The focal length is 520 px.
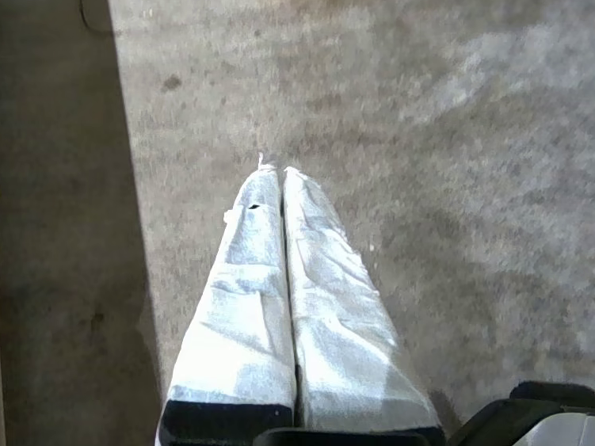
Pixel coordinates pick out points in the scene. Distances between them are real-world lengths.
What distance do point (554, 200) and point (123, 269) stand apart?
56.5cm

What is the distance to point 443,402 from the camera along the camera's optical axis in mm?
637

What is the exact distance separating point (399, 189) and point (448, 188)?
0.065 meters

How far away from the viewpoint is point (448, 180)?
27.65 inches

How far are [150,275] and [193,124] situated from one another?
8.28 inches

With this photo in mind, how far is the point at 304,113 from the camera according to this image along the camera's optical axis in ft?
2.297

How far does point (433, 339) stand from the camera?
659 millimetres

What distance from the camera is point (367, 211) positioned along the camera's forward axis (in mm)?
682

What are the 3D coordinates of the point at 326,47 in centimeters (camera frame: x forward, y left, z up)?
(72.3, -3.7, 24.7)

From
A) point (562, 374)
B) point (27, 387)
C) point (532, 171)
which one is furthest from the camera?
point (532, 171)

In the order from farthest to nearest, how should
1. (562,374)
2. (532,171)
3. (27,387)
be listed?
(532,171), (562,374), (27,387)

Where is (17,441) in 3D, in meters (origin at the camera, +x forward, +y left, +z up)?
(0.574, 0.333, -0.262)

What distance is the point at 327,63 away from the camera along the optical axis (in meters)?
0.719

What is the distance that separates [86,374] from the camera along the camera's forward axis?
1.967 feet

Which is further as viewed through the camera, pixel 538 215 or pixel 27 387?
pixel 538 215

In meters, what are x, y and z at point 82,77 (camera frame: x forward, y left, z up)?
(0.675, 0.300, 0.203)

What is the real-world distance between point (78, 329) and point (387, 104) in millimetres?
503

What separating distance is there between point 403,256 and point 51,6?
0.603 m

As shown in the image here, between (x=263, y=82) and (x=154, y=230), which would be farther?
(x=263, y=82)

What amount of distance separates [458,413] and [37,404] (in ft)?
1.659

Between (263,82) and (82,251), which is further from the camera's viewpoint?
(263,82)

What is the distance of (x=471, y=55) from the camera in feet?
2.440

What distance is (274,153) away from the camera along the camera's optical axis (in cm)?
68.3
